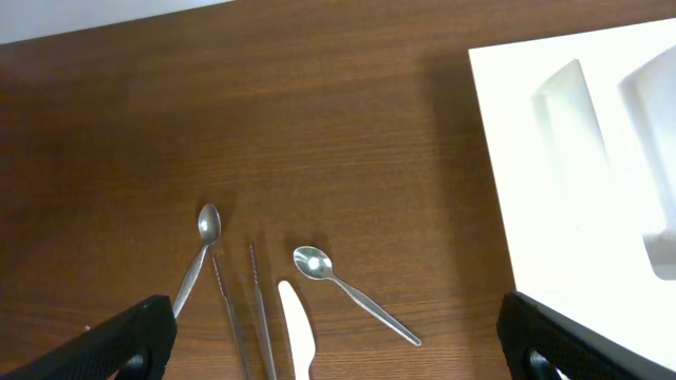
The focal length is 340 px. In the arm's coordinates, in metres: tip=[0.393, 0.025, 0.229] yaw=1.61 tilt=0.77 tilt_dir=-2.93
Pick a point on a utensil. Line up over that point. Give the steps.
Utensil: pixel (311, 259)
Where the gripper would land: (381, 301)
Gap right in the image ≈ -0.066 m
Gap up in the image ≈ 0.039 m
Image right, in the arm's axes = (cos(yaw), sin(yaw)) = (cos(1.61), sin(1.61)) = (-0.039, 0.999)
Image up, in the arm's axes = (-sin(yaw), cos(yaw)) = (-0.999, -0.039)
Move = gap right × image right + gap up × image up = -0.066 × (-0.039, 0.999) + 0.039 × (-0.999, -0.039) = (-0.036, -0.067) m
Target = tip + move = (0.393, 0.025) + (-0.036, -0.067) = (0.357, -0.042) m
Distance to move = √((-0.036)² + (-0.067)²) = 0.076 m
Already lined up (within 0.02 m)? 0.076 ≥ 0.02, so no
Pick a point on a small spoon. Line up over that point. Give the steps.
Small spoon: pixel (209, 220)
Where the gripper would land: (381, 301)
Gap right in the image ≈ -0.173 m
Gap up in the image ≈ 0.079 m
Image right, in the arm's axes = (cos(yaw), sin(yaw)) = (cos(1.61), sin(1.61)) = (-0.039, 0.999)
Image up, in the arm's axes = (-sin(yaw), cos(yaw)) = (-0.999, -0.039)
Move = gap right × image right + gap up × image up = -0.173 × (-0.039, 0.999) + 0.079 × (-0.999, -0.039) = (-0.072, -0.176) m
Target = tip + move = (0.393, 0.025) + (-0.072, -0.176) = (0.321, -0.151) m
Distance to move = √((-0.072)² + (-0.176)²) = 0.190 m
Already lined up (within 0.02 m)? 0.190 ≥ 0.02, so no
